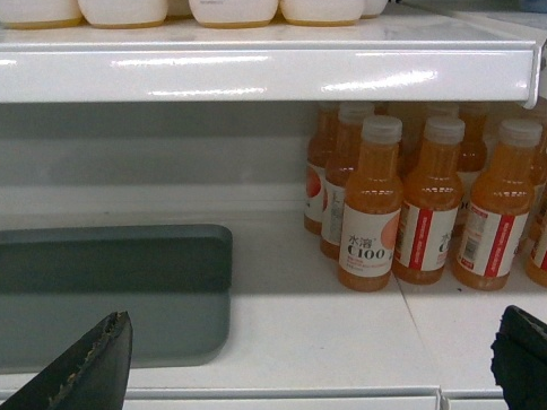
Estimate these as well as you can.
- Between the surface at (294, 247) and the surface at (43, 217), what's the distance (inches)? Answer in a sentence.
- The real-world distance between the surface at (294, 247) and the surface at (43, 217) is approximately 15.2 inches.
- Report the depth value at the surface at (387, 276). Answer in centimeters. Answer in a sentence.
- In camera coordinates, the surface at (387, 276) has a depth of 52.6 centimeters.
